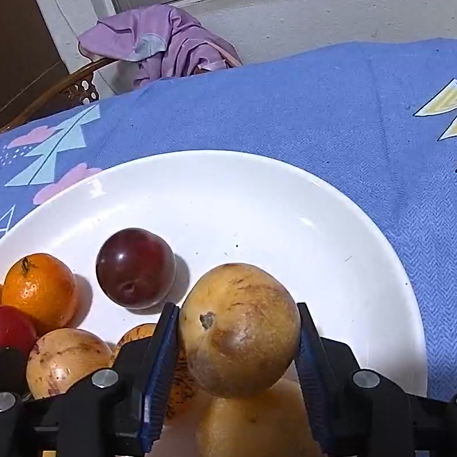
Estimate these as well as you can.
Which of the plate or the tan speckled round fruit at pixel 239,317 is the shorter distance from the camera? Answer: The tan speckled round fruit.
For a two-finger grasp, how wide is the tan speckled round fruit at pixel 239,317? Answer: 0.036 m.
